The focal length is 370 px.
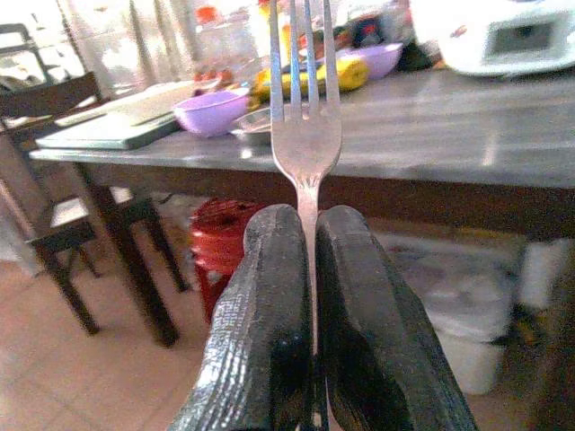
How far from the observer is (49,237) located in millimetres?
1085

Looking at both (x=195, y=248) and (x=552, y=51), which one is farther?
(x=195, y=248)

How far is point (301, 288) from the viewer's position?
6.4 cm

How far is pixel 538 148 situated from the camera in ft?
1.237

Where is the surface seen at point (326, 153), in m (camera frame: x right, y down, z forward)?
(0.013, -0.018, 0.117)

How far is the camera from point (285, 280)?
0.212 feet

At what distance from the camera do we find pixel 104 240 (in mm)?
947

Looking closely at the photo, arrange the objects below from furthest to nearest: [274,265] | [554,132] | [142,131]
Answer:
[142,131] → [554,132] → [274,265]

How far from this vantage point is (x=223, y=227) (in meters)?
0.871

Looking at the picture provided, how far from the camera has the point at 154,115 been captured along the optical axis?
2.625 feet

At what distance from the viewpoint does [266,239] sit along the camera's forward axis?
3.04 inches

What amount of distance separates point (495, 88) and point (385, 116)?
0.659 ft

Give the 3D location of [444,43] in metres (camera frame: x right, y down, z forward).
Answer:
(0.293, -0.310, 0.678)

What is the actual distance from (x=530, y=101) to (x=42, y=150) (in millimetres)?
958

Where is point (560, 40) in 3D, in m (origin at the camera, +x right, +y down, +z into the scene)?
(0.431, -0.266, 0.576)

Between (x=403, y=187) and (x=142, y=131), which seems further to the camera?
(x=142, y=131)

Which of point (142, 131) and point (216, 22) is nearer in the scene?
point (142, 131)

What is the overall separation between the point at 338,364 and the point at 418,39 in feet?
3.117

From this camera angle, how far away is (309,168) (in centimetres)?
11.5

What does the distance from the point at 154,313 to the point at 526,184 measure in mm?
1003

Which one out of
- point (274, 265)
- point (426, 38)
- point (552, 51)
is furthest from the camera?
point (426, 38)

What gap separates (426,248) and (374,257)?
93.5 cm

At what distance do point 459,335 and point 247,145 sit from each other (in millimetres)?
593
